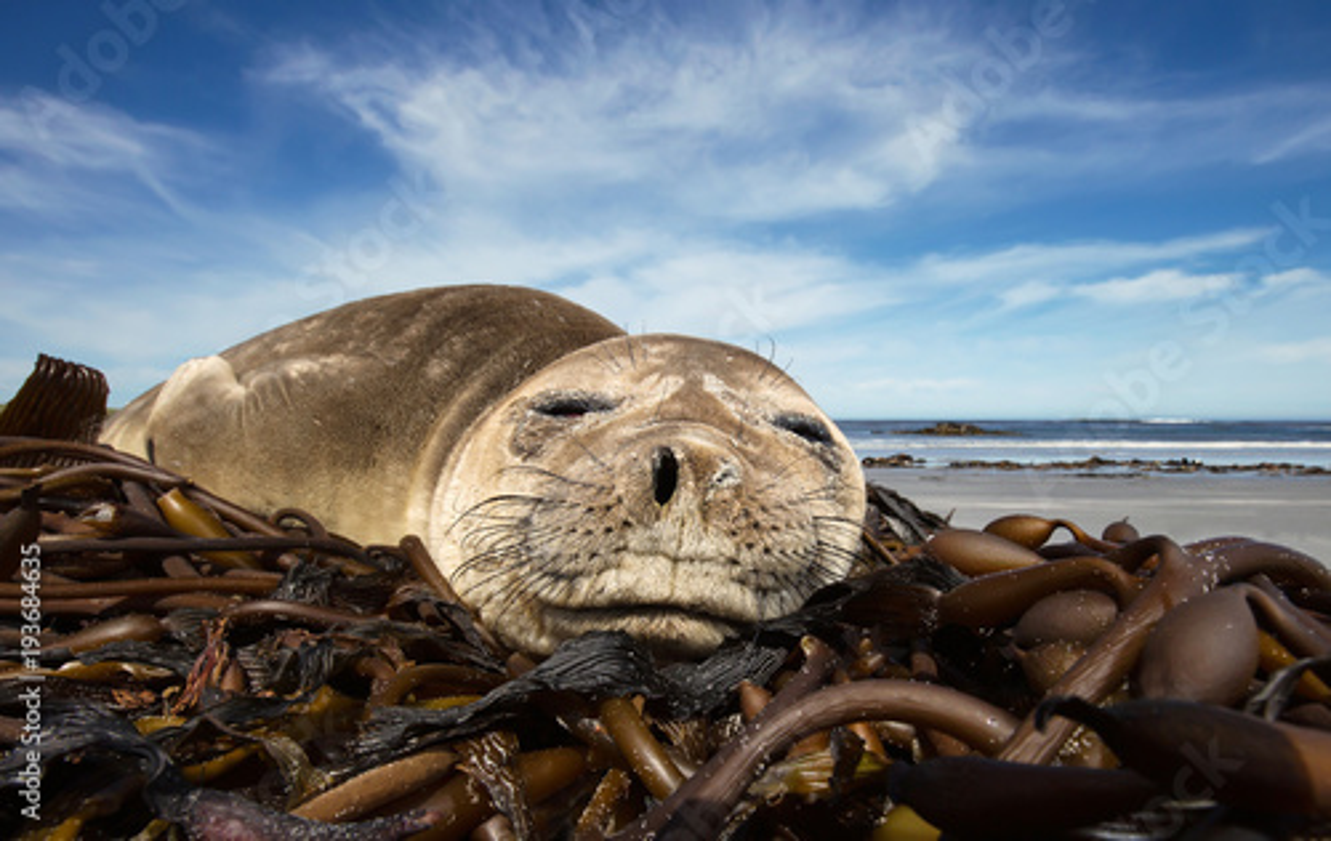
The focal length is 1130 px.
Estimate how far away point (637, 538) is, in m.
0.655
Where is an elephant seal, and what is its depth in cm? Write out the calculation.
Position in the image: (528, 461)
Edges: (139, 397), (858, 525)
Apparent span = √((858 - 139)² + (525 - 397)²) = 730 px
Actual span ≈ 55.0 cm
Distance = focal length · actual span / apparent span = 1130 · 55.0 / 730 = 85.1 cm
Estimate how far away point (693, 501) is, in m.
0.649
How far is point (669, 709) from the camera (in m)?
0.574
